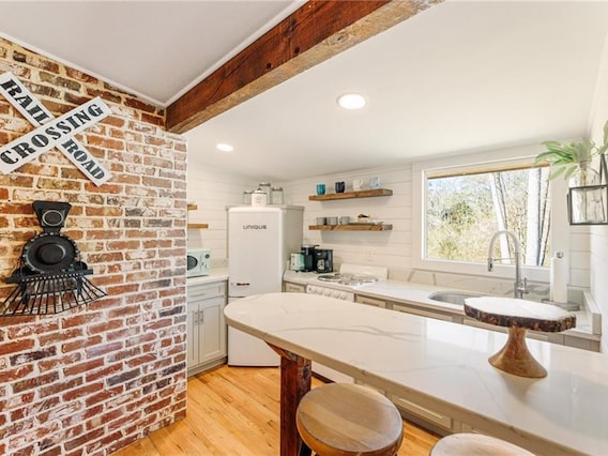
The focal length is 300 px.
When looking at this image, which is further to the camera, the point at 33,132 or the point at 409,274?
the point at 409,274

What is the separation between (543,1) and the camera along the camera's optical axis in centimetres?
114

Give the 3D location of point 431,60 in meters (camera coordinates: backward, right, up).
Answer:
(-1.52, 0.65, 0.85)

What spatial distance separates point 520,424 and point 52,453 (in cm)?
224

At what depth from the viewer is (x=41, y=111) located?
1554 mm

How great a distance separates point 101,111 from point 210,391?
2335mm

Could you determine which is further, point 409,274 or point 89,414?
point 409,274

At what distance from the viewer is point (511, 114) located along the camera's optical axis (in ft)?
6.16

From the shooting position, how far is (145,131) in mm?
1999

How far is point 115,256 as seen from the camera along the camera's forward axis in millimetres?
1837

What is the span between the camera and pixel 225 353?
309 centimetres

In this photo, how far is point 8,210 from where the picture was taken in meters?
1.46

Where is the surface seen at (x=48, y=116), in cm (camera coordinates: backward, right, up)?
(-159, -138, 61)

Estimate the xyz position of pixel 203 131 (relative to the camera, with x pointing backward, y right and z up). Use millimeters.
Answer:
(-2715, -923, 891)

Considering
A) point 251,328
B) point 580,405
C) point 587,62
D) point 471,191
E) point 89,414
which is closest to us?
point 580,405

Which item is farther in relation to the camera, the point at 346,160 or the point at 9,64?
the point at 346,160

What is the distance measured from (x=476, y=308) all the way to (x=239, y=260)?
99.4 inches

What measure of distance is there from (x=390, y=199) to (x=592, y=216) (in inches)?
73.1

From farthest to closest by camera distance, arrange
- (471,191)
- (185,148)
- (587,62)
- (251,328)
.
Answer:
(471,191), (185,148), (587,62), (251,328)

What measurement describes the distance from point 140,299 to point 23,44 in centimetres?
152

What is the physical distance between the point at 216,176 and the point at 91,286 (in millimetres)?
2222

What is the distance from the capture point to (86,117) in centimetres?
170

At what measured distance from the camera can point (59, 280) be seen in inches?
62.0
